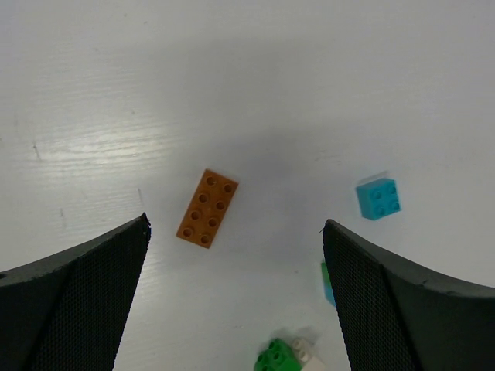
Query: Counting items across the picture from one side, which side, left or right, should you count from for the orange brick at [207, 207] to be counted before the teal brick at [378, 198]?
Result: Left
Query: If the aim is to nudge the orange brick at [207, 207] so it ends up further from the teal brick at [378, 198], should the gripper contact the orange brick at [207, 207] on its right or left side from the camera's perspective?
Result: Right
